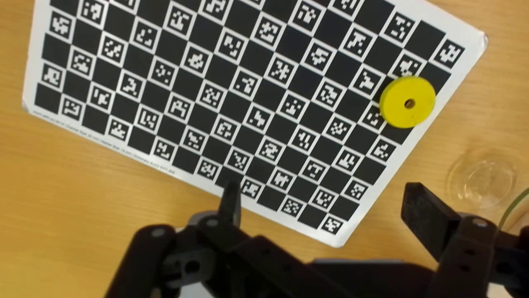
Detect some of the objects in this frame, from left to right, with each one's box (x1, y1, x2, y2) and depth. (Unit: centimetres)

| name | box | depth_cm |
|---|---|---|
| black white checkerboard | [32, 0, 465, 240] | 23.3 |
| yellow round disc | [380, 77, 436, 128] | 22.2 |
| clear glass cup | [447, 149, 518, 211] | 26.0 |

